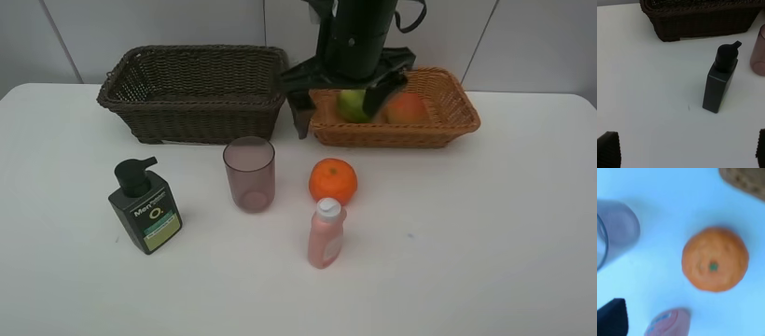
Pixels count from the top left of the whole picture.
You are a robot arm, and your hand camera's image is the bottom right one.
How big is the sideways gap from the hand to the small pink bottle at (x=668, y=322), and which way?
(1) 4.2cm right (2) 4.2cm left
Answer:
2
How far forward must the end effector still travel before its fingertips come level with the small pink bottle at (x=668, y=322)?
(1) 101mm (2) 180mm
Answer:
1
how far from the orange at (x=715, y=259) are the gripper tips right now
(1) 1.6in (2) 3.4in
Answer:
2
